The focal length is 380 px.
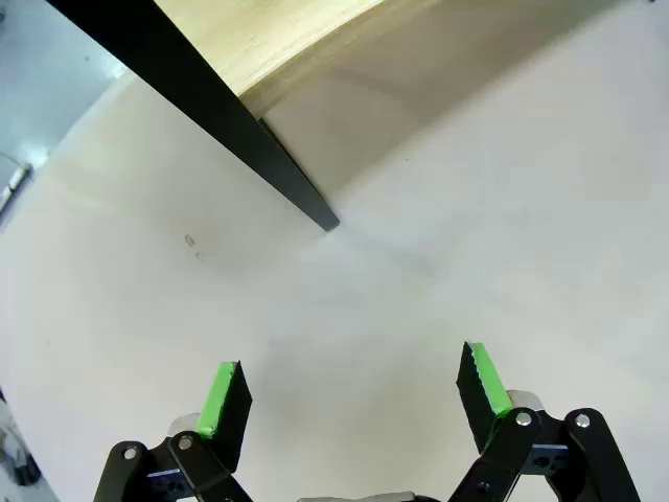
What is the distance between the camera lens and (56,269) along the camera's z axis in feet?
0.906

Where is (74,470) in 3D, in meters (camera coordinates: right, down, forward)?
(-0.250, 0.204, 0.260)

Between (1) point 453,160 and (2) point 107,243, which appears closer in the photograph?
(1) point 453,160

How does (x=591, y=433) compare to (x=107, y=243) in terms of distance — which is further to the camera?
(x=107, y=243)

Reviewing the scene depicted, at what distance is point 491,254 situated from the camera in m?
0.228

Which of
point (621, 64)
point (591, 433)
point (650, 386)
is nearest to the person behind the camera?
point (591, 433)

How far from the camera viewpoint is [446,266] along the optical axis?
9.14 inches

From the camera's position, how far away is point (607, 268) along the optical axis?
0.215 m

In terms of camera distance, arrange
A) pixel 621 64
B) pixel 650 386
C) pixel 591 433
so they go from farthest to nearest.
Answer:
pixel 621 64
pixel 650 386
pixel 591 433

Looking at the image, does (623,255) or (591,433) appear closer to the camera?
(591,433)

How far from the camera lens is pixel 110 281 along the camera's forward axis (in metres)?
0.266

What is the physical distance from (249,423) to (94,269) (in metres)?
0.176

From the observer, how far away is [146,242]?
26.3 cm

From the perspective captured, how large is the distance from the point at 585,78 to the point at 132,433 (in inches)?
17.99

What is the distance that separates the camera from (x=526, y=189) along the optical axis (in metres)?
0.228

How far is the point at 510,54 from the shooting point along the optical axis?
0.237m

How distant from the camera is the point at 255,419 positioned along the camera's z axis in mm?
240

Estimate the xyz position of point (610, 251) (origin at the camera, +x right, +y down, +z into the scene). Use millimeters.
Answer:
(192, -4, 215)

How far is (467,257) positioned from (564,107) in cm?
13.9

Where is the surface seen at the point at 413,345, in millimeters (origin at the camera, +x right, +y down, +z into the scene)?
(49, 56, 231)

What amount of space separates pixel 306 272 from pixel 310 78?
0.139 m

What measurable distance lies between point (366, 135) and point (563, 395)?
0.223 meters

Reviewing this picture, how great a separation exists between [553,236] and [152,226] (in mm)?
286
